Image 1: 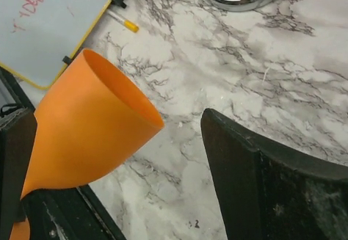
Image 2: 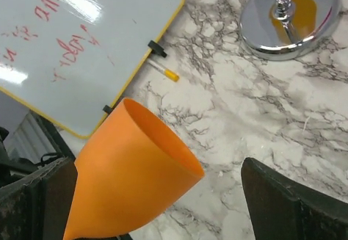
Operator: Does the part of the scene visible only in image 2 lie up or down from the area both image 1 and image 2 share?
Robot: Up.
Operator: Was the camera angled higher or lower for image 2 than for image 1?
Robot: Higher.
